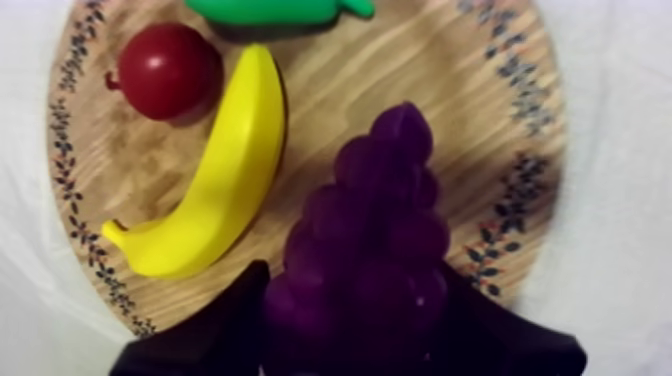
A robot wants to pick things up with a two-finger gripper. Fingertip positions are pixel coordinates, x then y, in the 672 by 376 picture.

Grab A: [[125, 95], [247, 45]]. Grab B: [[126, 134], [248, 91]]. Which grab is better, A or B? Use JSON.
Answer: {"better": "A", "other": "slips"}

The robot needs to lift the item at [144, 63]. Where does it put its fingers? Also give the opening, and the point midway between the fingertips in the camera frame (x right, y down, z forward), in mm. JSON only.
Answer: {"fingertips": [[168, 141], [195, 9]], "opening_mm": 72, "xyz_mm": [-82, -61, 185]}

